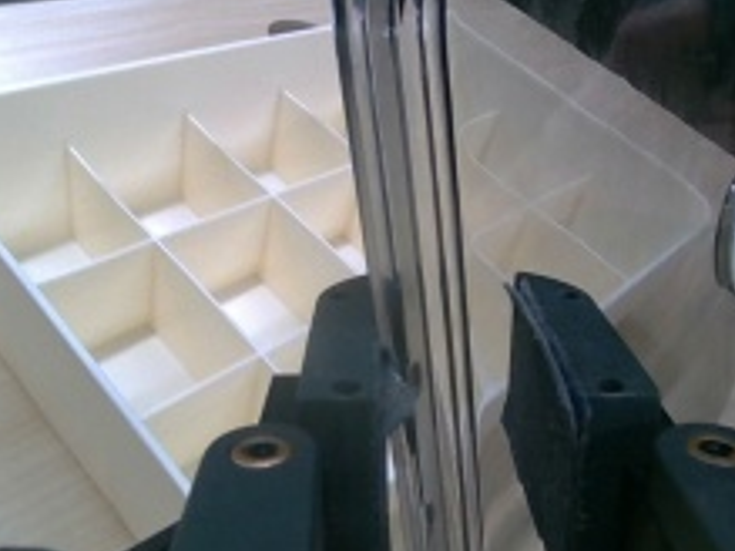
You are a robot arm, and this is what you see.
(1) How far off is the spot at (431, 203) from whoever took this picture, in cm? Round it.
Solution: About 8 centimetres from the camera.
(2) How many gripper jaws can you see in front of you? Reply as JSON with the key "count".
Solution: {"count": 2}
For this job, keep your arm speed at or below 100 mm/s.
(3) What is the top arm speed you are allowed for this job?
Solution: The top arm speed allowed is 100 mm/s.
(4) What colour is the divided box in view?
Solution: White or cream
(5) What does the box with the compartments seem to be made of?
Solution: Plastic
